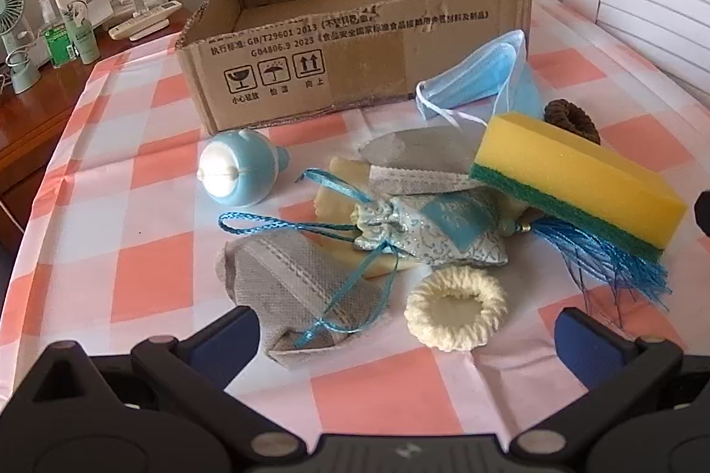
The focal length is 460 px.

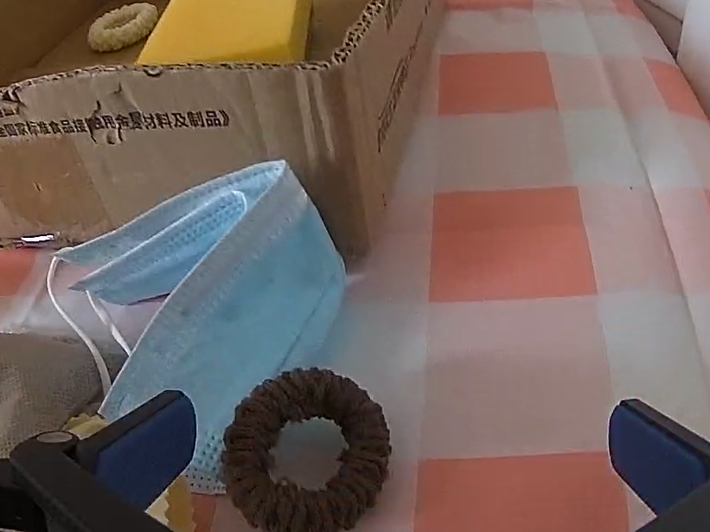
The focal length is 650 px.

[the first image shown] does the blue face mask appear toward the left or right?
Right

